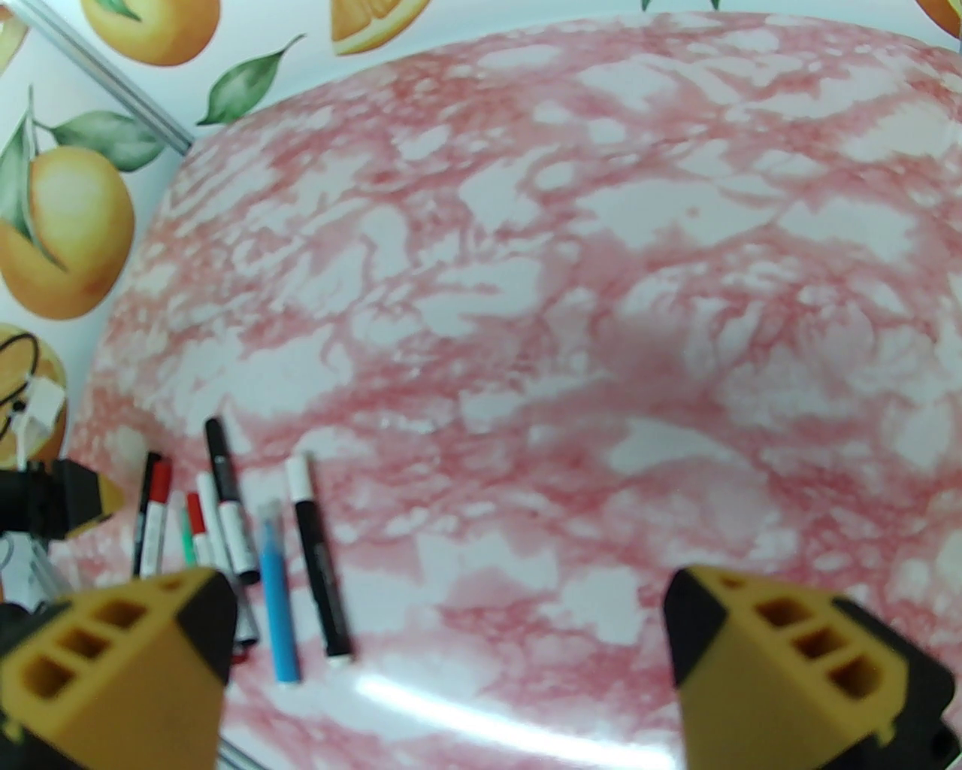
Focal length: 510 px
Which side edge, left or right, would the red cap near <161, 471> leave the frame through if it took the shortest horizontal path out?
Left.
Of the right or left border of the picture, which does the pen cap near <298, 463> sit nearer to?
Left.
